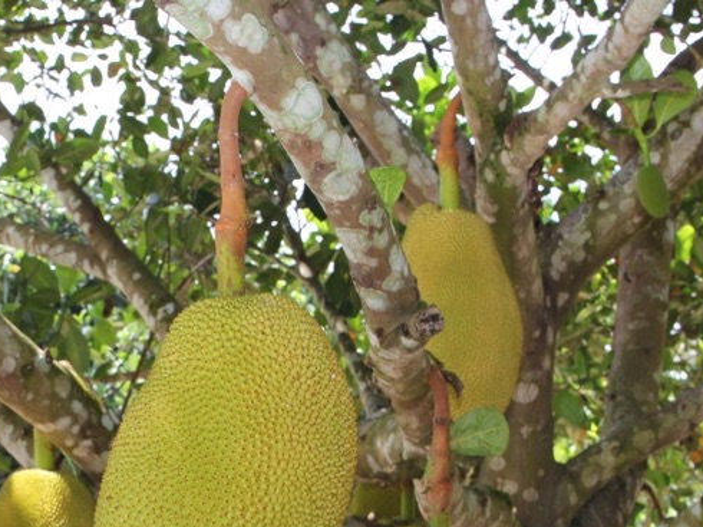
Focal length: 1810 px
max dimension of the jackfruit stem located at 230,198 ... 22 cm
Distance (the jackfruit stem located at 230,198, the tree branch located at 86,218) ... 179 cm
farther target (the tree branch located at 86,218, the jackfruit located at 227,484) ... The tree branch
